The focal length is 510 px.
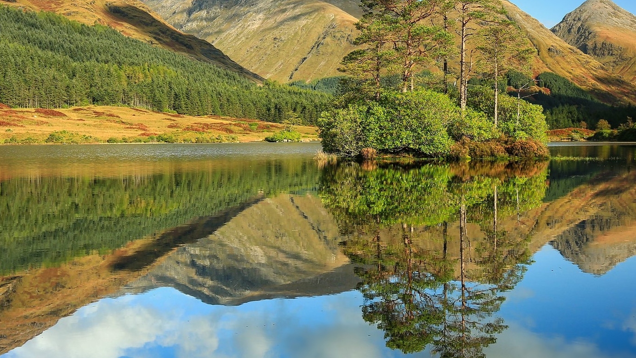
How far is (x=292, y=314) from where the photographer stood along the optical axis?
9.91 m

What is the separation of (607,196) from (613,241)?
11.1 meters

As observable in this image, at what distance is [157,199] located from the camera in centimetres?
2497

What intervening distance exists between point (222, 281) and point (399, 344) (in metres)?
5.40

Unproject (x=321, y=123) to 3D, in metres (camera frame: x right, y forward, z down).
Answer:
(0.41, 52.08, -5.78)

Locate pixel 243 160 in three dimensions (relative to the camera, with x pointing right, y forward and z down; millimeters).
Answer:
(-8360, 57308, -2062)

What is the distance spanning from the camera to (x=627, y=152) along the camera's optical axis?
7000 centimetres

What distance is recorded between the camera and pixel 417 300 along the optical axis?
989cm

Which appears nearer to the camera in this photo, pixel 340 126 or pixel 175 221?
pixel 175 221

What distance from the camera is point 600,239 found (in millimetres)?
15417

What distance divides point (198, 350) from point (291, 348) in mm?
1537

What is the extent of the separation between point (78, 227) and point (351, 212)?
10.0 meters

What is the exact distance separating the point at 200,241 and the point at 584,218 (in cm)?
1390

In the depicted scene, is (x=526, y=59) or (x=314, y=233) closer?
(x=314, y=233)

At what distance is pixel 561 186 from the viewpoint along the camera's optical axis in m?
29.4

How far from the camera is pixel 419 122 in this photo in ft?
157

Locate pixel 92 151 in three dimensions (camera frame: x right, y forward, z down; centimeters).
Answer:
(-3239, 7278, -394)

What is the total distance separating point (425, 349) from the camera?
7892 millimetres

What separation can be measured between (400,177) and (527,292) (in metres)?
23.2

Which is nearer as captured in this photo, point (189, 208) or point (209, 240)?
point (209, 240)

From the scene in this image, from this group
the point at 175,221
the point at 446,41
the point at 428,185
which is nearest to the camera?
the point at 175,221

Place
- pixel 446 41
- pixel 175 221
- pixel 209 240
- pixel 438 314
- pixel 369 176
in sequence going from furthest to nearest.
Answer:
1. pixel 446 41
2. pixel 369 176
3. pixel 175 221
4. pixel 209 240
5. pixel 438 314

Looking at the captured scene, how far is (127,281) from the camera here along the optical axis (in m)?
12.0
